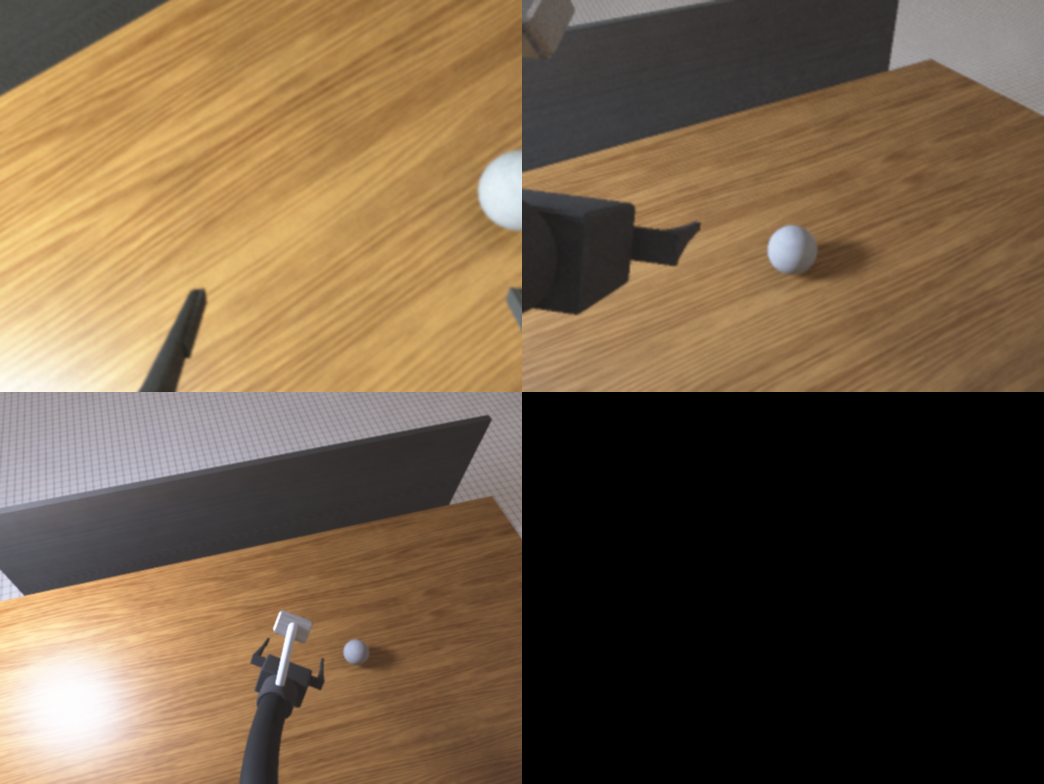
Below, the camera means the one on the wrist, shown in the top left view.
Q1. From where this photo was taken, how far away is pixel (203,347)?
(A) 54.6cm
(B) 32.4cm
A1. B

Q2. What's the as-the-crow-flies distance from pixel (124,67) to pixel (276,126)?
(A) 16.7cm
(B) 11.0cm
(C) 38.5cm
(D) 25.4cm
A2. A

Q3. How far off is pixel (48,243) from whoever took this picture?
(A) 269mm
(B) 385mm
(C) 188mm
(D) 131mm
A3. B

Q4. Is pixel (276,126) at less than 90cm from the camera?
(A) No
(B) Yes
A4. B

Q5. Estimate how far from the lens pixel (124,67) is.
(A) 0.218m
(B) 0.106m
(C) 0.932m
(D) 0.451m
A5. D

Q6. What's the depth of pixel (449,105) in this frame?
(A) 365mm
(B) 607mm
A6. A

